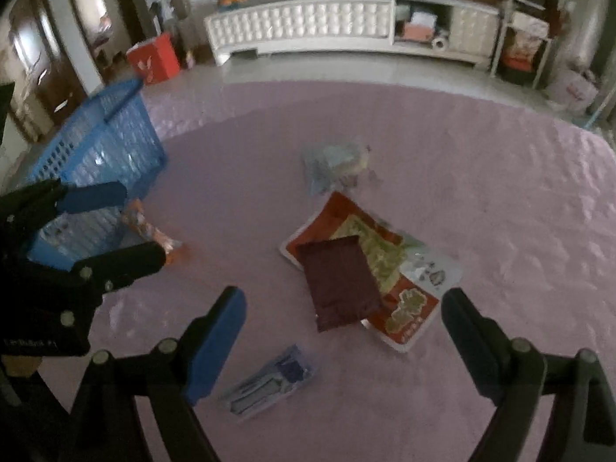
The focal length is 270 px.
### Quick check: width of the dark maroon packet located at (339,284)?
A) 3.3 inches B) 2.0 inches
B)

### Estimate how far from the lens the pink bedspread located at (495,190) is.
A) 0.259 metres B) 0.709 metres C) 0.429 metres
A)

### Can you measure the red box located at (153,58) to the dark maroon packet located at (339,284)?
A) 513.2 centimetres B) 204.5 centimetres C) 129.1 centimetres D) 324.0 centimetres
B)

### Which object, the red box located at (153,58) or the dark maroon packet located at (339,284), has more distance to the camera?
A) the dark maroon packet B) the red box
B)

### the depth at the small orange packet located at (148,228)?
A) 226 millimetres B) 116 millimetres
A)

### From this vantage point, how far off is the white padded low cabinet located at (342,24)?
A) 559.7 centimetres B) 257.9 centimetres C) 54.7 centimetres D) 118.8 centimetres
D)

